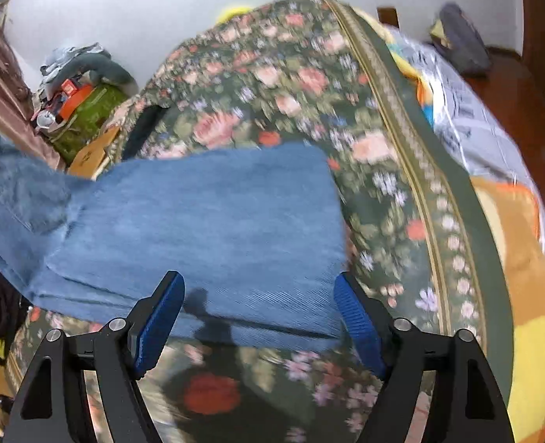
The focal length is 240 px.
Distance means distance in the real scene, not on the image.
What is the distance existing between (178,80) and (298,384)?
722mm

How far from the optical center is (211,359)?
113 mm

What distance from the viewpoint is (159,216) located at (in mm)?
170

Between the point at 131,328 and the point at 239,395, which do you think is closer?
the point at 131,328

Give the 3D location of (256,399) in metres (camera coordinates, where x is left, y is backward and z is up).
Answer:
(0.007, -0.099, -0.091)

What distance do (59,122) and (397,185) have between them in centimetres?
186.3

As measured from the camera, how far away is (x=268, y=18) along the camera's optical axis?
0.467m

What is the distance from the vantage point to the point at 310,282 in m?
0.126

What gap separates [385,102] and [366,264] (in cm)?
24.5

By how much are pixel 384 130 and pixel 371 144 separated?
33mm

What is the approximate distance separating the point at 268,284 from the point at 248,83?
12.23 inches

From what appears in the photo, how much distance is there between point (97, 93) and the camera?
1138mm

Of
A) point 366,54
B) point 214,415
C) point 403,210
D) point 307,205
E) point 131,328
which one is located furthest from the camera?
point 366,54

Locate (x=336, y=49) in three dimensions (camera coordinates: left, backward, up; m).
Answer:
(-0.124, -0.352, 0.314)

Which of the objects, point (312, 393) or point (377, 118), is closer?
point (312, 393)

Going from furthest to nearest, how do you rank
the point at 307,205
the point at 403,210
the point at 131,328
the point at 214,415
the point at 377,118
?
the point at 377,118 > the point at 403,210 > the point at 307,205 > the point at 214,415 > the point at 131,328

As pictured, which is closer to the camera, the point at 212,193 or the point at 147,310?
the point at 147,310

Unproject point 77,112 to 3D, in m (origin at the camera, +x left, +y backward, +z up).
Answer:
(1.217, -1.025, 0.680)

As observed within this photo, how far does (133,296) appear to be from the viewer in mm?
128

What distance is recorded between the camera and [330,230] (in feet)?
0.484

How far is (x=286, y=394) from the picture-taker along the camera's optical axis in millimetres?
103

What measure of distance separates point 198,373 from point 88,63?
182.4 cm

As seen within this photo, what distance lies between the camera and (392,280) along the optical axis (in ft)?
0.559
